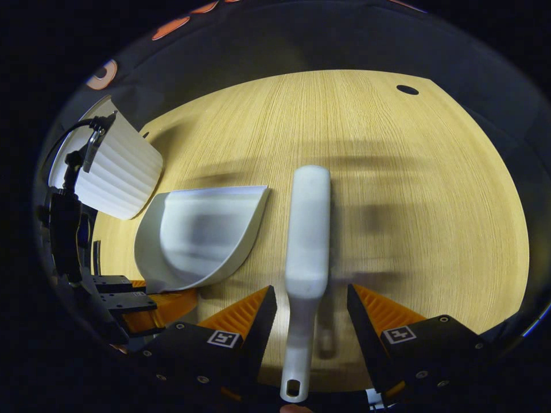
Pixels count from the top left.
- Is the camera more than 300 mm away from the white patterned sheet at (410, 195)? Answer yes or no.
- I can't tell, because I don't see any white patterned sheet.
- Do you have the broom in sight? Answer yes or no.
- Yes.
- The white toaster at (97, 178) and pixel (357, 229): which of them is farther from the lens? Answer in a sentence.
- There isn't a white toaster in this view.
